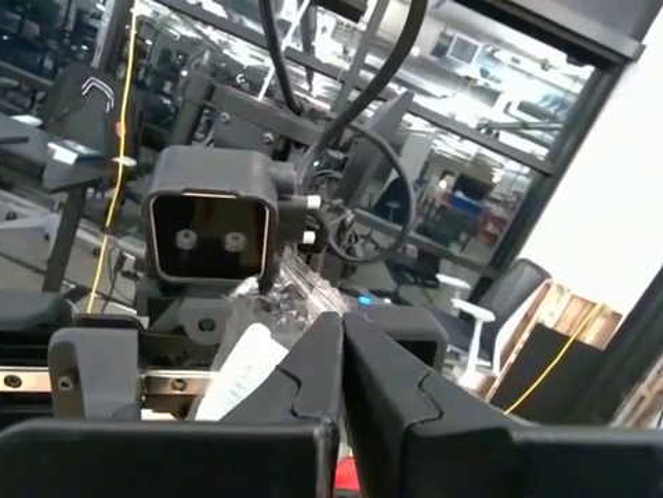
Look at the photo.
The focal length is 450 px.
Prompt: In terms of distance to the camera, which is greater: the spot at <170, 216> or the spot at <630, 335>?
Response: spot at <630, 335>

Prompt: At what distance from the camera does the spot at <470, 29> appear? Use feet. Digits only.
Response: 10

Prompt: What's the depth of the spot at <513, 86> in this frame? Use feet. Digits only.
Response: 11

Prompt: Tell me if the spot at <209, 40> is nearer to the camera than 5 feet. Write 1 for yes and 0 for no.
Response: 0

Prompt: How far does the spot at <583, 208> lie from the point of view of this shot? Use feet. Digits only.
Response: 11

Prompt: Depth of the spot at <111, 80> from the viewer? Use feet. Digits only.
Response: 9

Prompt: Tell me the distance between the spot at <630, 335> and the spot at <583, 208>. Use feet. Digits only.
Response: 10

